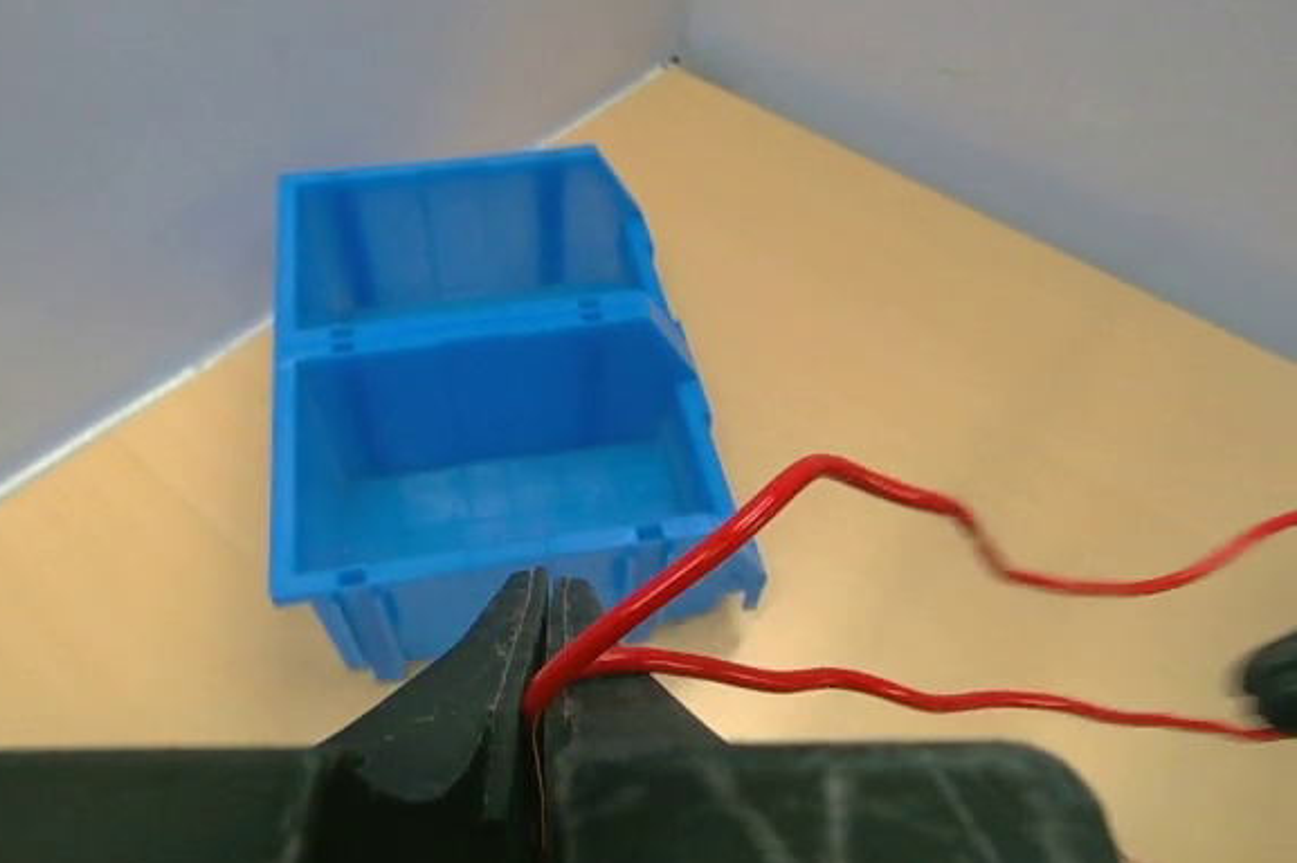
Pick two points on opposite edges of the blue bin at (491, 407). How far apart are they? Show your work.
Actual span ≈ 24.3 cm
Edge pixels: (276, 433), (703, 392)
Span in pixels = √((703 − 276)² + (433 − 392)²) = 429 px
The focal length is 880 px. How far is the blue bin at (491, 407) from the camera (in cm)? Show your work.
Distance = focal length × actual span / span in pixels = 880 × 24.3 / 429 = 49.8 cm
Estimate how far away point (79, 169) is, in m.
0.47
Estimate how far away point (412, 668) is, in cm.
48.0
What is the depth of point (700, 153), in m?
0.75
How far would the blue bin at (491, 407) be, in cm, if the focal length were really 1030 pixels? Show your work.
Distance = focal length × actual span / span in pixels = 1030 × 24.3 / 429 = 58.3 cm
